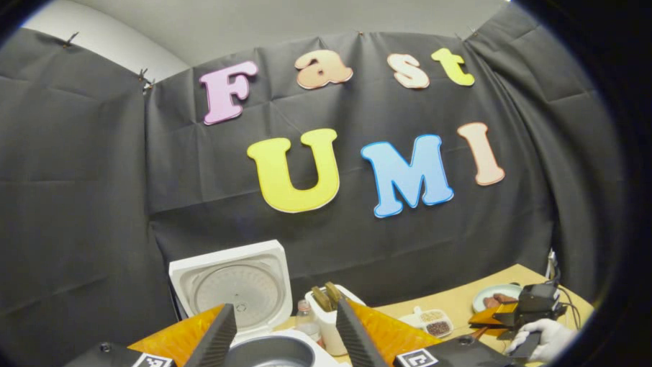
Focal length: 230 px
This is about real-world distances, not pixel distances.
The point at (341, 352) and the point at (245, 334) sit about 0.286 metres from each other.
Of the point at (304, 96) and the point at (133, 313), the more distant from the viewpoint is the point at (304, 96).
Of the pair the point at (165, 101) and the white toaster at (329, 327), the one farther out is the point at (165, 101).
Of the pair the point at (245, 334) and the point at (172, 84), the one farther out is the point at (172, 84).
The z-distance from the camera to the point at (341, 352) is 0.493 metres.
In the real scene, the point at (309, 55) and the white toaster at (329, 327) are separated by 1.275 metres, point to point.
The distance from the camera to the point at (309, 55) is 1.005 metres.
